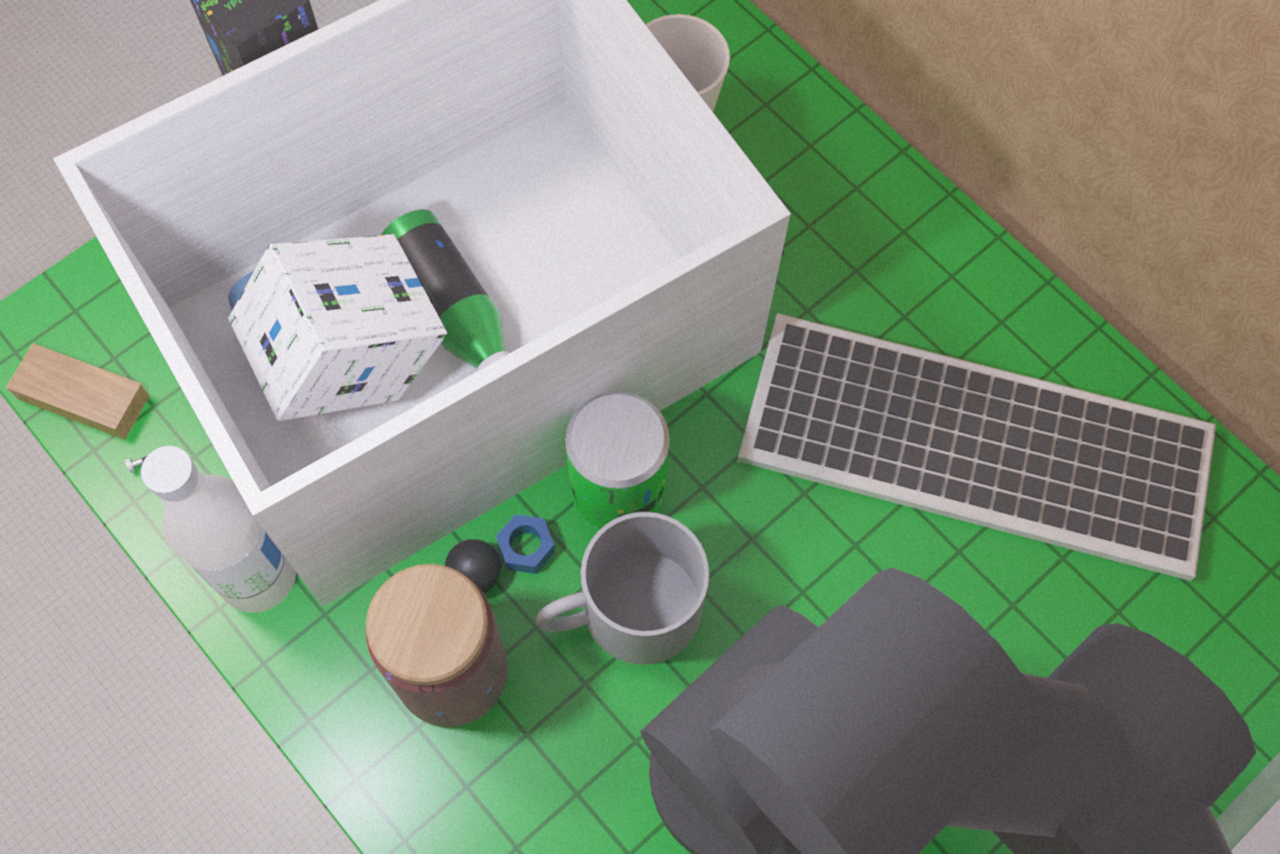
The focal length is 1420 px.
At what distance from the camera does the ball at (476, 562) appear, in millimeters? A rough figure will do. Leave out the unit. 1042
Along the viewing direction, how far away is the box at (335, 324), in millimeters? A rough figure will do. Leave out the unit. 973
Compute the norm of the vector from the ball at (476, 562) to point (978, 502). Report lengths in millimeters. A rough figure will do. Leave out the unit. 386
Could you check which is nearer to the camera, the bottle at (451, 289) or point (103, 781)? bottle at (451, 289)
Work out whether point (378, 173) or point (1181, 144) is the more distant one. point (378, 173)
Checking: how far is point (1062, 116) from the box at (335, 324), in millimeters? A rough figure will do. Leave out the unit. 572
